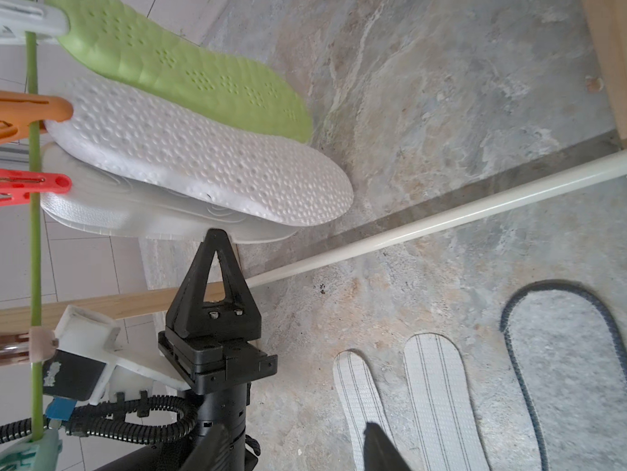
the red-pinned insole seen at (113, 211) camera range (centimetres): 17.7
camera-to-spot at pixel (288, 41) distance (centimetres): 38.1
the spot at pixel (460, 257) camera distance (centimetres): 26.8
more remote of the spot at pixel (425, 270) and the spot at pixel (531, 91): spot at pixel (425, 270)
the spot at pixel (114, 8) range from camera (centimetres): 18.8
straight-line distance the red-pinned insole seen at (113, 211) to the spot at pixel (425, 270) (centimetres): 25.3
